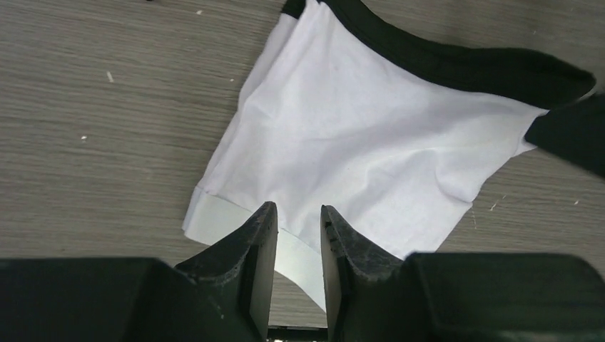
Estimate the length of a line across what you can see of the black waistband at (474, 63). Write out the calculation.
Real span ≈ 17.6 cm
Edge pixels: (345, 26), (582, 95)
Span in the image = √((582 - 345)² + (95 - 26)²) = 247 px
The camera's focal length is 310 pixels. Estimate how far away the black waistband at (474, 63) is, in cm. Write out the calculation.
Depth = focal length · real span / span in the image = 310 · 17.6 / 247 = 22.1 cm
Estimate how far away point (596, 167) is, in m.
0.115
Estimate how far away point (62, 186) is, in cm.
20.0
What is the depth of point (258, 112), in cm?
20.6
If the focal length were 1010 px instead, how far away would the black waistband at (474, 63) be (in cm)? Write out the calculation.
Depth = focal length · real span / span in the image = 1010 · 17.6 / 247 = 72.0 cm
